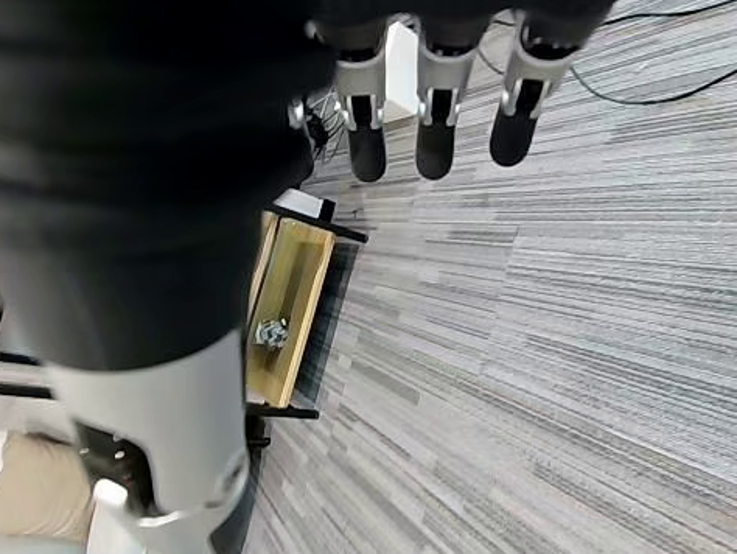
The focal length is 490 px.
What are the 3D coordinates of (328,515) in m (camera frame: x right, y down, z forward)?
(-0.098, 0.580, 1.203)

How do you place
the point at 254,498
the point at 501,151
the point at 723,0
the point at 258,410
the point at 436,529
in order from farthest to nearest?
the point at 254,498, the point at 258,410, the point at 436,529, the point at 723,0, the point at 501,151

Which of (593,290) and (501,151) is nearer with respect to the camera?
(501,151)

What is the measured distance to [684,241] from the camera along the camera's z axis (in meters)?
0.69

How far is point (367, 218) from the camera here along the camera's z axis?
4.618ft

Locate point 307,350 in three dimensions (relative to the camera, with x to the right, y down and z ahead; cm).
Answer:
(-19.3, 23.0, 152.1)

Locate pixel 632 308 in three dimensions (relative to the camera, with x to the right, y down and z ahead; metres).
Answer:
(0.374, 0.045, 0.730)

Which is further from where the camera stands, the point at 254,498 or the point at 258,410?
the point at 254,498

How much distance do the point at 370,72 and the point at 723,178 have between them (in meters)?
0.72

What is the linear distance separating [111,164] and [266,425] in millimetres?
1674

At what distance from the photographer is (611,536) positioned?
2.208ft

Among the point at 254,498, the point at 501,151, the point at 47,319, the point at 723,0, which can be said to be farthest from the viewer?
the point at 254,498

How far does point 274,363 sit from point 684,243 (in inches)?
41.41

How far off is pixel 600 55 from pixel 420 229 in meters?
0.49

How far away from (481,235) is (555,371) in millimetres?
322

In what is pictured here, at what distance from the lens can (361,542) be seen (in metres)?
1.08

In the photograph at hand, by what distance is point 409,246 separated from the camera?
1.21 metres

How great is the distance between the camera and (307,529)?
126.2cm

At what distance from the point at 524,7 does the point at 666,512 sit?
0.73m

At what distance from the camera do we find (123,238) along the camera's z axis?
5.0 cm

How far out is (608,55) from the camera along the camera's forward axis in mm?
871

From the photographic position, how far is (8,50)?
0.04 metres
